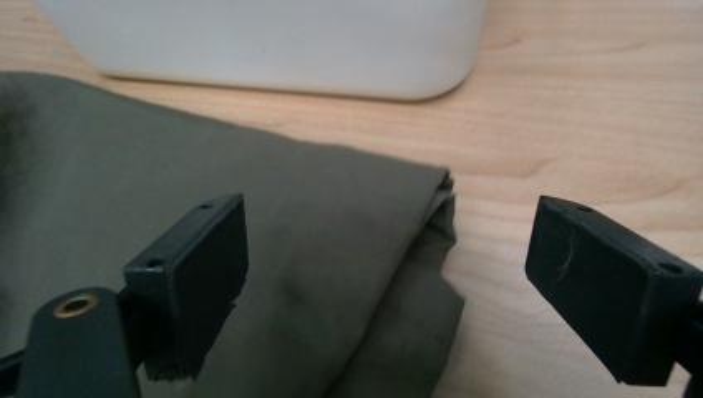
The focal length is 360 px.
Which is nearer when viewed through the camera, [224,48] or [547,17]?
[224,48]

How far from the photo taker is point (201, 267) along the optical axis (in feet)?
0.224

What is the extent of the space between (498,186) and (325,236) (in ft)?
0.262

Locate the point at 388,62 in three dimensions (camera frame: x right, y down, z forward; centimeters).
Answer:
(1.8, -6.6, 17.4)

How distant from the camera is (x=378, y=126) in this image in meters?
0.187

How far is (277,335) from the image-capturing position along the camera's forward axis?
11.8 centimetres

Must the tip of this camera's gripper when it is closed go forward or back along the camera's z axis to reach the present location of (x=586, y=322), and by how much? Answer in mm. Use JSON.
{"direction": "back", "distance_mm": 36}

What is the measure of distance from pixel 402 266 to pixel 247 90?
0.150m

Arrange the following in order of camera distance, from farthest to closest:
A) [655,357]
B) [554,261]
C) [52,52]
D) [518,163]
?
[52,52]
[518,163]
[554,261]
[655,357]

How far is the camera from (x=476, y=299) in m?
0.130

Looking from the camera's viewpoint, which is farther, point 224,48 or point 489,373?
point 224,48

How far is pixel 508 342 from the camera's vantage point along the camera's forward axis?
0.394 feet

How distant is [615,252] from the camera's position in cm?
6.8

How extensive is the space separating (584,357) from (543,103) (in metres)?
0.122

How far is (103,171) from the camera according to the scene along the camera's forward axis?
172mm

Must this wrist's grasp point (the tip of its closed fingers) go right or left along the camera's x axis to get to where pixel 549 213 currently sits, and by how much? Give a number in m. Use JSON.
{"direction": "right", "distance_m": 0.039}

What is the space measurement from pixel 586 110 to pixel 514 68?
1.78 inches

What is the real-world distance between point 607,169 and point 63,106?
0.870ft

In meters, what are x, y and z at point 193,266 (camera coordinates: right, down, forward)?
(-0.028, 0.012, 0.065)

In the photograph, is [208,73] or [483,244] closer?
[483,244]

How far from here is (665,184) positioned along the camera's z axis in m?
0.147

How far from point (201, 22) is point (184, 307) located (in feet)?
0.565

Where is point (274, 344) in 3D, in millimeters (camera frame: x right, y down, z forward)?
(-25, 47, 117)

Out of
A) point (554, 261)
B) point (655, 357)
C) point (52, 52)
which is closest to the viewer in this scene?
point (655, 357)

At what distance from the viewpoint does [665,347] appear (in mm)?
63

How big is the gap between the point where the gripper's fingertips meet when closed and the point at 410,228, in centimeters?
1.4

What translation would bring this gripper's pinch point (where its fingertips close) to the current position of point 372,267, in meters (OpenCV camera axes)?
(-0.002, 0.017, 0.008)
